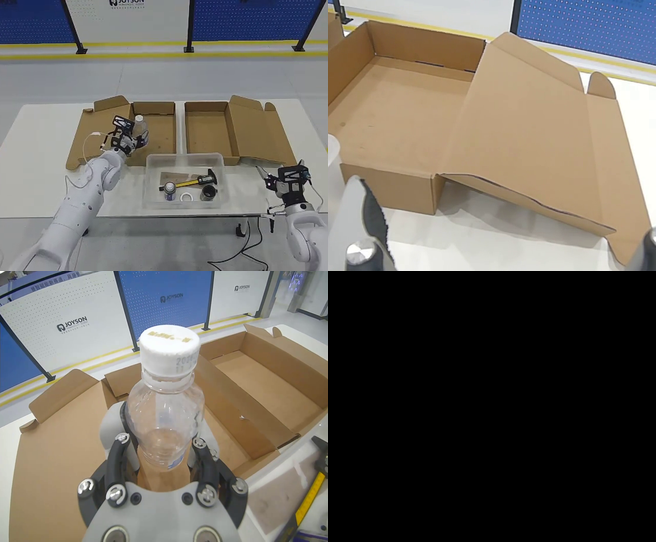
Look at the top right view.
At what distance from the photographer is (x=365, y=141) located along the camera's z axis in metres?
0.39

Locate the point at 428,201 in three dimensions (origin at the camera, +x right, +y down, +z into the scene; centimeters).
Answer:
(-6.8, 7.2, 30.5)

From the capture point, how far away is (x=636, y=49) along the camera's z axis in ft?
7.79

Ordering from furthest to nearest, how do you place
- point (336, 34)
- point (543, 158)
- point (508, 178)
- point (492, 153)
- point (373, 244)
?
point (336, 34) → point (543, 158) → point (492, 153) → point (508, 178) → point (373, 244)

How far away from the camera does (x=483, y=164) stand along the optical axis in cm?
29.4

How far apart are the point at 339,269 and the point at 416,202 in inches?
9.23

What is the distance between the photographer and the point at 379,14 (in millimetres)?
2587

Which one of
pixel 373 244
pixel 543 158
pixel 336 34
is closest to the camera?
pixel 373 244

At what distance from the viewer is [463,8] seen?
243.5 cm

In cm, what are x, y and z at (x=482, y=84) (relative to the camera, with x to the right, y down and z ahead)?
(-1.2, -7.0, 40.6)

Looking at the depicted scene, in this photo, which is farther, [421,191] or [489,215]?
[489,215]

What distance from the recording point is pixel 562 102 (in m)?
0.47

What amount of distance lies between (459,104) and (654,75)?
8.230ft

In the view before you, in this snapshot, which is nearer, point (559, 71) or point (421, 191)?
point (421, 191)

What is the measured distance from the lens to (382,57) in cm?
55.7

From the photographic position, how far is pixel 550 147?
14.04 inches

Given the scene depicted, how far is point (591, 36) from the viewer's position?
238.3 cm

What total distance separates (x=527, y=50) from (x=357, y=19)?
253.1 centimetres

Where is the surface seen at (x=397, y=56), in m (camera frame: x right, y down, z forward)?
(-0.176, -0.147, 0.556)

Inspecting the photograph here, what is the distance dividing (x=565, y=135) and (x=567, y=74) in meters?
0.19

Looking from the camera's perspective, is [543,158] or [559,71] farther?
[559,71]

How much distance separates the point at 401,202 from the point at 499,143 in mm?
128

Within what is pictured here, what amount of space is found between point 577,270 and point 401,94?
1.226 ft
